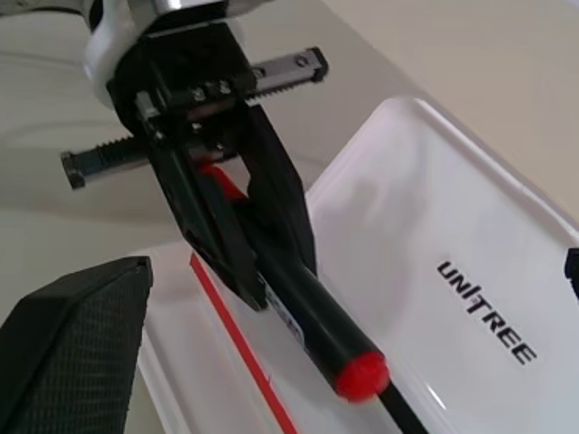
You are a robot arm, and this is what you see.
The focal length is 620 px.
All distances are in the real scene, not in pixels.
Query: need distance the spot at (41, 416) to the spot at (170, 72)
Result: 15.8 centimetres
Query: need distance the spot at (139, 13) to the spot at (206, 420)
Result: 14.5 centimetres
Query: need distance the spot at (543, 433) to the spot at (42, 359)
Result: 20.0 centimetres
